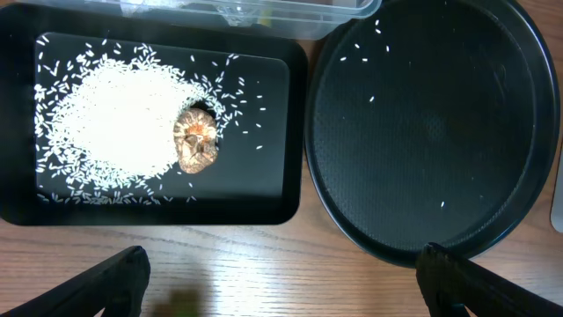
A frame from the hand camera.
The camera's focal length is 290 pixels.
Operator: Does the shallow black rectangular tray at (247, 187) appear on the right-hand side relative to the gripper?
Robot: No.
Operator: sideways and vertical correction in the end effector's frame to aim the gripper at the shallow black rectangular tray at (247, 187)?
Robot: Left 41 mm, then down 100 mm.
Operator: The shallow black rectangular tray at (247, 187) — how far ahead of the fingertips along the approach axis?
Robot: 205 mm.
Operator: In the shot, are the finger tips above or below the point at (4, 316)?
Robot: Above.
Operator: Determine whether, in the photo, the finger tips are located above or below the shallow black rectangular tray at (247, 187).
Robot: Below.
